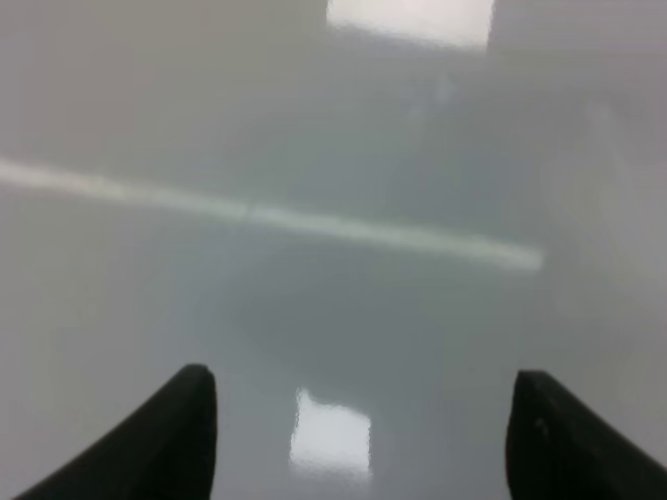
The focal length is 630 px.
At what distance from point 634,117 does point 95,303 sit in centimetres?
21.4

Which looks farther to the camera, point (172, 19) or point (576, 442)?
point (172, 19)

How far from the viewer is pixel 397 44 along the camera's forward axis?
241mm

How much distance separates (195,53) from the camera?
24.7 centimetres

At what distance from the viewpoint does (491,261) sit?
0.236m

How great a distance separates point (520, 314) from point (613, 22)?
112mm

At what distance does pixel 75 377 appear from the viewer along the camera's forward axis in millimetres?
251

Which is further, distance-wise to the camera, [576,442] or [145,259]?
[145,259]

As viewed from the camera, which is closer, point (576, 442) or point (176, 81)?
point (576, 442)

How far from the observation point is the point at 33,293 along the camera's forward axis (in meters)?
0.252

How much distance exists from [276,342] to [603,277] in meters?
0.123

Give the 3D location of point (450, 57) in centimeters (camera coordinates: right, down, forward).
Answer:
(4.4, -7.1, 23.9)

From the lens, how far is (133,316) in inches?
9.78

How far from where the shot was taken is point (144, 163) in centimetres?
24.8

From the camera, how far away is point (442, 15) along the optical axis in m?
0.240

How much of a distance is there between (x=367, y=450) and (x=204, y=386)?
150mm

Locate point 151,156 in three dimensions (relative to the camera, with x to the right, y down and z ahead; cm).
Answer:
(-7.0, -3.5, 24.8)

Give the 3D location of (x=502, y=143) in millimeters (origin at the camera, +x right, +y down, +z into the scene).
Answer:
(63, -38, 236)

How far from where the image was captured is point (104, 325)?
0.249 m

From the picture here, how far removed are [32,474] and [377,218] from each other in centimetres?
16.9

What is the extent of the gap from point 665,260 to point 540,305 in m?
0.047
